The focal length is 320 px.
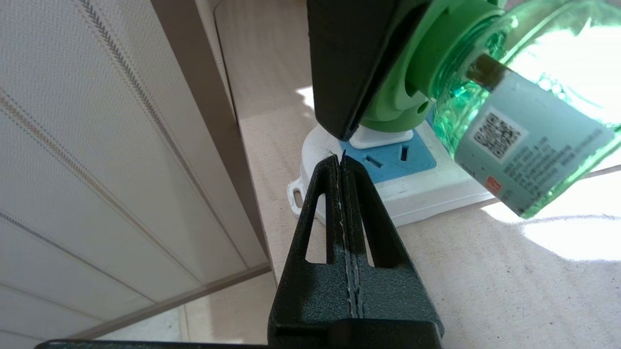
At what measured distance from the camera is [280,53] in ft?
0.83

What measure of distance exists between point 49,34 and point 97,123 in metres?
0.11

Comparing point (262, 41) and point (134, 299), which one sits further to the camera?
point (134, 299)

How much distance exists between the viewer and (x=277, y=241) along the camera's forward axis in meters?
0.17

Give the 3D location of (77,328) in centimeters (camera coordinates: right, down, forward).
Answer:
(-53.9, 34.3, 73.3)

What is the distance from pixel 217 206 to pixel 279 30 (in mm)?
387

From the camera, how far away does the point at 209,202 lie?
0.57 metres

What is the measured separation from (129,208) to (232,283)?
1.427 ft

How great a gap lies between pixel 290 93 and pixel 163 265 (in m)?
0.58

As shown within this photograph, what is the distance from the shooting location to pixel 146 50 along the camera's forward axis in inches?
13.10

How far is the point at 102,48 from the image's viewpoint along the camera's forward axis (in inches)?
12.47

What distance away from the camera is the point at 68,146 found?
1.258ft

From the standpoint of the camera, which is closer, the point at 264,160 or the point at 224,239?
the point at 264,160

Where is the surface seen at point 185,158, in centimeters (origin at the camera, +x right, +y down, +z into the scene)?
(-18.5, -3.1, 46.9)

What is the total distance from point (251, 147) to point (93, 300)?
2.254 feet

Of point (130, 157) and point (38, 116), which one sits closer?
point (38, 116)

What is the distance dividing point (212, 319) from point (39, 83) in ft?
2.23

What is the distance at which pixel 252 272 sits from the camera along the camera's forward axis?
0.86m

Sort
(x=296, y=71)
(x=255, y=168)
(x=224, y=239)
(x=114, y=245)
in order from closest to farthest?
1. (x=255, y=168)
2. (x=296, y=71)
3. (x=114, y=245)
4. (x=224, y=239)

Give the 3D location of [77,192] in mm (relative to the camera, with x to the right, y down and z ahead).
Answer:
(-324, 18, 441)

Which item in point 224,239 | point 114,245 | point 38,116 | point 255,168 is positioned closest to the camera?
point 255,168

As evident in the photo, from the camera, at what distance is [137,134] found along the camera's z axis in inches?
16.01

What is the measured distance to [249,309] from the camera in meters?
0.83
